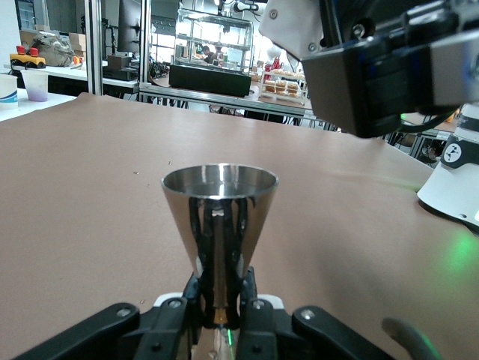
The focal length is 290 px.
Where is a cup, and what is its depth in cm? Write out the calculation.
Location: (35, 80)
Edges: (34, 70), (34, 100)
Size in pixels = 100 - 70 = 30 px
Real size ≈ 9.4 cm
Distance = focal length * real size / size in pixels = 290 * 9.4 / 30 = 90.9 cm
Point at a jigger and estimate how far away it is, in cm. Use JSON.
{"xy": [218, 202], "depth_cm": 9.6}
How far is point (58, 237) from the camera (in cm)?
33.5
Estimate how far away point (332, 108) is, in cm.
19.0
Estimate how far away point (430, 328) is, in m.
0.296
